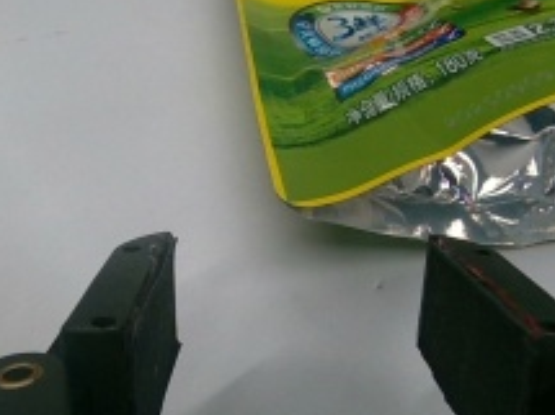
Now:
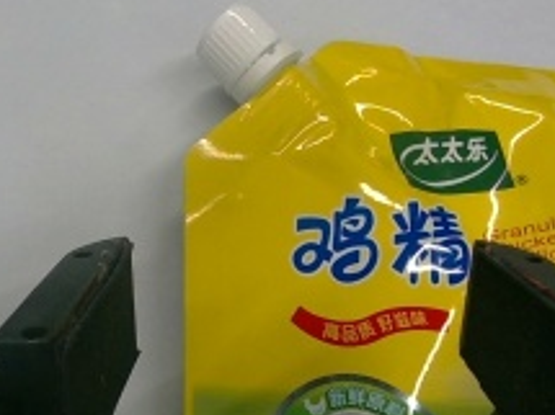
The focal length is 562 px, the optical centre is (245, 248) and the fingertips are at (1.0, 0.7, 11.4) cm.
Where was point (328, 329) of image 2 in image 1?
out of view
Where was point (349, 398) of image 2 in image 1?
[347, 6]
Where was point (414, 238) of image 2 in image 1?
out of view
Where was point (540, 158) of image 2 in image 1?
out of view
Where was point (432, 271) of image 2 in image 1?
out of view
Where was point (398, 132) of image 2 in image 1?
out of view
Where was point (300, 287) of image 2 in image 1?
out of view
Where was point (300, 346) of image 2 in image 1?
out of view
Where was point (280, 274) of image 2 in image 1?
out of view
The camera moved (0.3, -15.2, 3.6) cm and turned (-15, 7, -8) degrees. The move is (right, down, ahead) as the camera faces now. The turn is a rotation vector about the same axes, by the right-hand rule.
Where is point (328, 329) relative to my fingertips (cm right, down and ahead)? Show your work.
Same point in image 1: out of view, so can't triangulate
Depth by eye ≈ 12.8 cm
Right of the camera = (x - centre x) * depth / focal length = (328 - 245) * 12.8 / 562 = 1.9 cm
Down from the camera = (y - centre y) * depth / focal length = (329 - 248) * 12.8 / 562 = 1.8 cm
From the fingertips = (right, down, depth) - fingertips = (1.9, 1.8, 12.8) - (1.0, 0.7, 11.4) = (0.9, 1.1, 1.4) cm
Would closing now pinch that exact spot? maybe
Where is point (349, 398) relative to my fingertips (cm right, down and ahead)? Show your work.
Same point in image 1: (347, 6)
Lens distortion: small
Corrected for the turn = (347, 6) rotated by (15, -7, 8) degrees = (336, -172)
Shift in y = -172 - 398 = -570 px
Pixels from centre = -172 - 248 = -420 px
Depth = (focal length * move down - pixels from centre * move ahead) / shift = (562 * (-15.2) - (-420) * 3.6) / (-570) = (-8542.4 - (-1512)) / (-570) = -7030.4 / (-570) = 12.3 cm
Right of the camera = (x - centre x) * depth / focal length = (349 - 245) * 12.3 / 562 = 2.3 cm
Down from the camera = (y - centre y) * depth / focal length = (398 - 248) * 12.3 / 562 = 3.3 cm
From the fingertips = (right, down, depth) - fingertips = (2.3, 3.3, 12.3) - (1.0, 0.7, 11.4) = (1.3, 2.6, 0.9) cm
Would closing now pinch that exact spot? no
